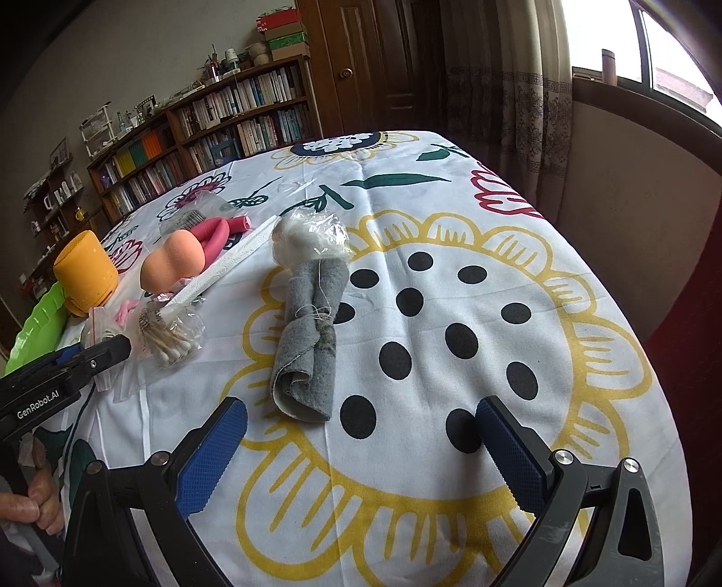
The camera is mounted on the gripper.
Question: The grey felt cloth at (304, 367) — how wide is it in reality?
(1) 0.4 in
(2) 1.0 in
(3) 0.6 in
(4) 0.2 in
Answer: (2)

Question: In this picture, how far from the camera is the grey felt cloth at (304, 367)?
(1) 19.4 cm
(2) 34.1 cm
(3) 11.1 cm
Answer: (3)

